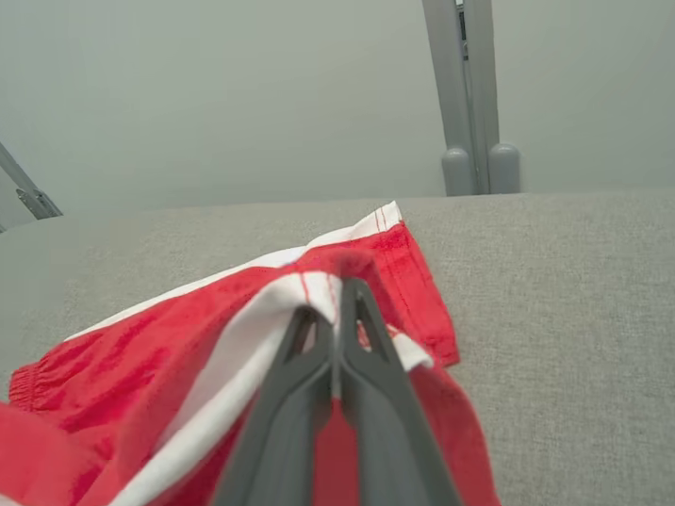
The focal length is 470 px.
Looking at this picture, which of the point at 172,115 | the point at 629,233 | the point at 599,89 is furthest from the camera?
the point at 172,115

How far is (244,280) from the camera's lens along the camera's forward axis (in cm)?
33.8

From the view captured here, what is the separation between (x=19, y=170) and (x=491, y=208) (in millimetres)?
1065

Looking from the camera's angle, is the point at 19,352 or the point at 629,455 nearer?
the point at 629,455

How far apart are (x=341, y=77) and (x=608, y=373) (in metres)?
0.51

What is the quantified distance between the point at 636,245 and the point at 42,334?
452 millimetres

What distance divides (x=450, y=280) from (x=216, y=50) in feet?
1.74

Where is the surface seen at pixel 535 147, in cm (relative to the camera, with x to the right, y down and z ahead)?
(25.9, -13.8, 61.3)

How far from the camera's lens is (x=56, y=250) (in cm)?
50.6

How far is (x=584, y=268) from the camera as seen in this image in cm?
28.5

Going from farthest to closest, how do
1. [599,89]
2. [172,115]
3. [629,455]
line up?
[172,115]
[599,89]
[629,455]

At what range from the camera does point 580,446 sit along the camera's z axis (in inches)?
8.14

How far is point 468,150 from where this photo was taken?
2.126ft

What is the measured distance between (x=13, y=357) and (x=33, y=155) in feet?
2.48

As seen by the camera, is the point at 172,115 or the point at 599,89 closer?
the point at 599,89

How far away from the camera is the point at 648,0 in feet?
1.52

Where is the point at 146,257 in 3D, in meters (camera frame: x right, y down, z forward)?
(-0.180, 0.004, 0.432)

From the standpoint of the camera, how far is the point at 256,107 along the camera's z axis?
70.4 centimetres

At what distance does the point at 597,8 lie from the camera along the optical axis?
48.5cm

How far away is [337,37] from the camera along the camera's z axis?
23.34 inches

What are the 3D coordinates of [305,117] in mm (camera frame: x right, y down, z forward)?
(-47, -202, 690)

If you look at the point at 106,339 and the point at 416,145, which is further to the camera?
the point at 416,145

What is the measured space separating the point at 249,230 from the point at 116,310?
13.1cm
